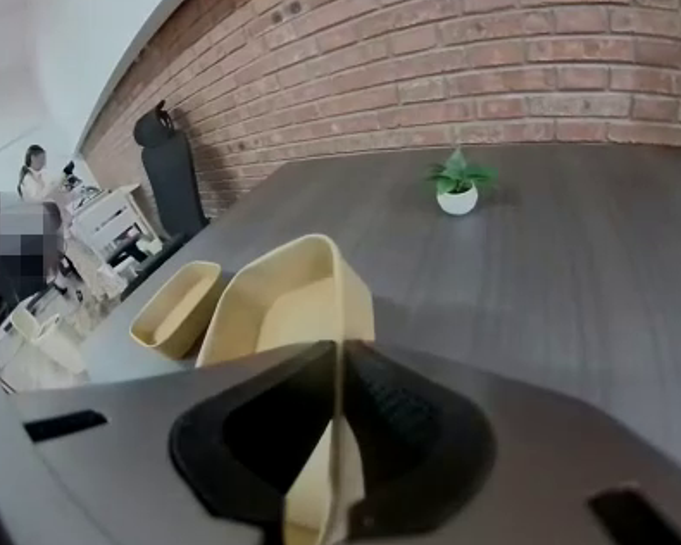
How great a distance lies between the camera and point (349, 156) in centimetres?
71.3

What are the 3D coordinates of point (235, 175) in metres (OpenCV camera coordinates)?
(-0.492, -0.436, 1.086)

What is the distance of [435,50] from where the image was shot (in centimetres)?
41.4

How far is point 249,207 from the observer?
0.655m

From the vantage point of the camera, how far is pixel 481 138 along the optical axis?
51.8 cm

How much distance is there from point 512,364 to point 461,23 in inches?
24.03

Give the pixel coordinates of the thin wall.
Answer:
(338, 437)

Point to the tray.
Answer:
(280,300)

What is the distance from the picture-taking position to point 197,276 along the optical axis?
44.9 centimetres

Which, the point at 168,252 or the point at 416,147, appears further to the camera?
the point at 168,252

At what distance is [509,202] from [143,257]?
1607 mm

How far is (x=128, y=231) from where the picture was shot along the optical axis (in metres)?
1.433

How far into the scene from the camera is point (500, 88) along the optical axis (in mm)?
413

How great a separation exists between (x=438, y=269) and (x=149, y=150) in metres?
1.436

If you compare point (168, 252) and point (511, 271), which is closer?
point (511, 271)

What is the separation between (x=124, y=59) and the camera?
2.375 ft

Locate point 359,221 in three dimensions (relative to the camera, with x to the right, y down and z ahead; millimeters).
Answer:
(35, -91, 458)

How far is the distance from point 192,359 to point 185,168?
0.923 meters

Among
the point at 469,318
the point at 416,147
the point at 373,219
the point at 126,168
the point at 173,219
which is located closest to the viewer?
the point at 469,318
